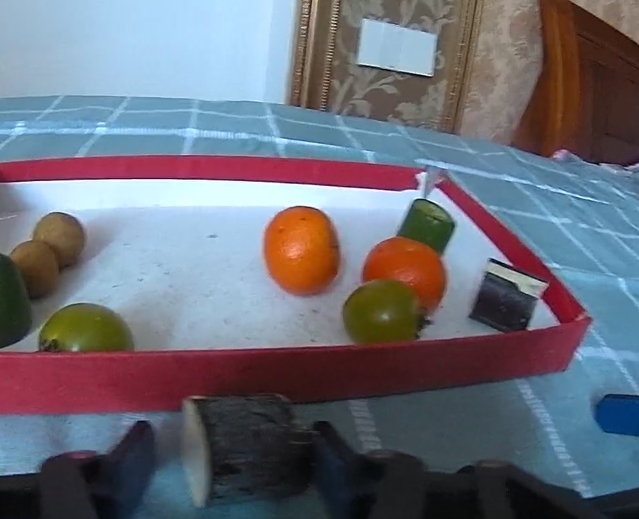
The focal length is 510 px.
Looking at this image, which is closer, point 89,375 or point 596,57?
point 89,375

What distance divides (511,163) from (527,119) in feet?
2.039

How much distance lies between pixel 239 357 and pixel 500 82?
116.4cm

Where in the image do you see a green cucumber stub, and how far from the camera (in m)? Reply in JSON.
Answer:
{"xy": [427, 225], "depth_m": 0.306}

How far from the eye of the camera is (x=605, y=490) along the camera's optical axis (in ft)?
0.581

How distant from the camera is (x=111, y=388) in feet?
0.511

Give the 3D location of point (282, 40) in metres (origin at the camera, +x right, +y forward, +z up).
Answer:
(-0.052, 0.833, 0.389)

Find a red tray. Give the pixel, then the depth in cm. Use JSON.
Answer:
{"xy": [220, 379], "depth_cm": 16.7}

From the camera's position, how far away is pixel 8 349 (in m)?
0.178

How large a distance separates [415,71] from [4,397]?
95.1 centimetres

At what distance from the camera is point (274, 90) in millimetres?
880

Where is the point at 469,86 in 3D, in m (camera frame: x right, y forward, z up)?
(0.348, 1.060, 0.390)

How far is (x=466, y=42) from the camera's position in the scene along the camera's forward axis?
0.964m

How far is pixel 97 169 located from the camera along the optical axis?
0.297m

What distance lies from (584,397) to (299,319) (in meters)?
0.157

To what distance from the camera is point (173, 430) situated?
6.51 inches

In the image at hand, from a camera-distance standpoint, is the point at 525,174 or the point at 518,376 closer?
the point at 518,376

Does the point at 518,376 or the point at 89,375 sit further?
the point at 518,376

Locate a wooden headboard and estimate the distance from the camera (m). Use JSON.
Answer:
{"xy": [606, 78], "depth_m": 1.134}

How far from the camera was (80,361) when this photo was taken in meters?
0.145
